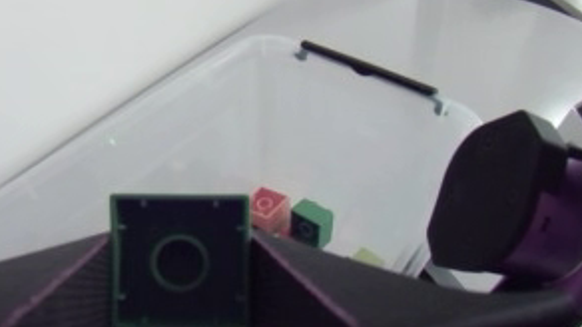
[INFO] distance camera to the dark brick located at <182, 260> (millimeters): 101
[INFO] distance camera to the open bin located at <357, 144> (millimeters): 334
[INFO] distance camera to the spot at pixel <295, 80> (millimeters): 338
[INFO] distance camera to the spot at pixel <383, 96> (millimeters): 301
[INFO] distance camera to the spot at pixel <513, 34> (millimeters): 752
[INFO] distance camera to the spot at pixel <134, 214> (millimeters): 100
